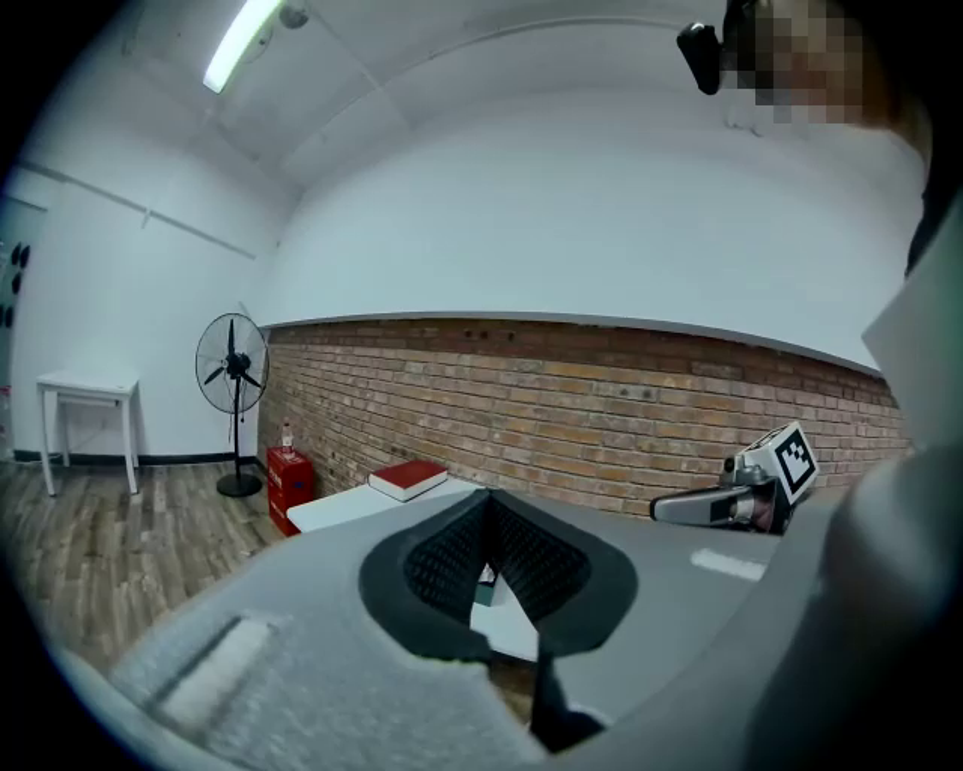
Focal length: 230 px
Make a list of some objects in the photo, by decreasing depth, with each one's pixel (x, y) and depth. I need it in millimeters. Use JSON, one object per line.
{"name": "red box", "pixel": [291, 482], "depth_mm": 1072}
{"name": "red book", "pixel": [407, 481], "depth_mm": 712}

